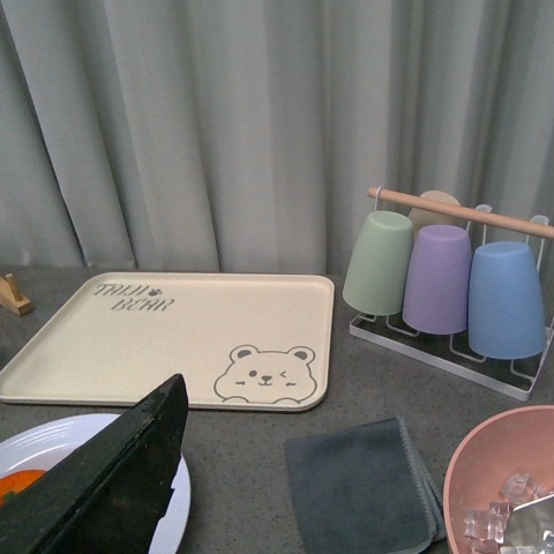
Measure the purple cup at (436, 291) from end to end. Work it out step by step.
Real span ≈ 11.8 cm
Edge pixels: (434, 334), (441, 225)
Span in pixels = √((441 - 434)² + (334 - 225)²) = 109 px
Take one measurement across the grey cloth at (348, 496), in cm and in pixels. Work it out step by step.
Real span ≈ 12.2 cm
Edge pixels: (295, 508), (431, 479)
Span in pixels = √((431 - 295)² + (508 - 479)²) = 139 px
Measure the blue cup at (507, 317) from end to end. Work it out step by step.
Real span ≈ 11.8 cm
Edge pixels: (507, 241), (507, 359)
Span in pixels = 359 - 241 = 118 px
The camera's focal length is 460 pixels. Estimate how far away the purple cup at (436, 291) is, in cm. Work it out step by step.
Distance = focal length × real span / span in pixels = 460 × 11.8 / 109 = 49.8 cm
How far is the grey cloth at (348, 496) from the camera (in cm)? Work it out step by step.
Distance = focal length × real span / span in pixels = 460 × 12.2 / 139 = 40.4 cm
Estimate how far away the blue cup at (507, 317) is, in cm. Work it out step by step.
Distance = focal length × real span / span in pixels = 460 × 11.8 / 118 = 46.0 cm
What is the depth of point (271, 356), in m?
0.569
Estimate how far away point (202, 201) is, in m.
0.702
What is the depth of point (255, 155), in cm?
65.3
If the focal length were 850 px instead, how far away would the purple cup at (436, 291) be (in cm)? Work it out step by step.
Distance = focal length × real span / span in pixels = 850 × 11.8 / 109 = 92.0 cm
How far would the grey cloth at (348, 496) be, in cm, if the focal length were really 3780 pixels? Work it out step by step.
Distance = focal length × real span / span in pixels = 3780 × 12.2 / 139 = 331.8 cm
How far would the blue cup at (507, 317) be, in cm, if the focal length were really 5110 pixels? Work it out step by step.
Distance = focal length × real span / span in pixels = 5110 × 11.8 / 118 = 511.0 cm
